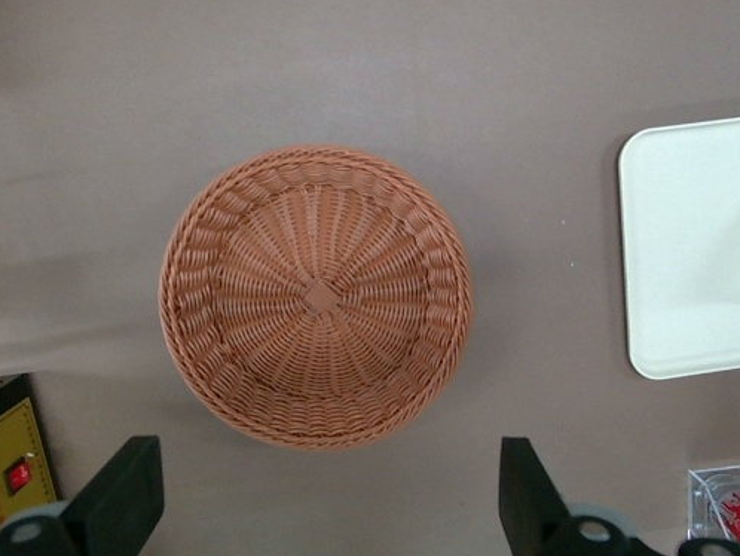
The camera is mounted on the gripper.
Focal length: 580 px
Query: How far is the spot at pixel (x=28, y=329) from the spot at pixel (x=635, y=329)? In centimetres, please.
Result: ~63 centimeters.
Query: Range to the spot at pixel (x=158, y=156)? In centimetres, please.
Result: ~56 centimeters.
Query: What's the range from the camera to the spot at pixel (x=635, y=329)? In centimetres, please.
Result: ~61 centimeters.
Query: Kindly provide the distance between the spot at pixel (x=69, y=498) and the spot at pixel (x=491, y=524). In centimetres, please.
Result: ~46 centimeters.
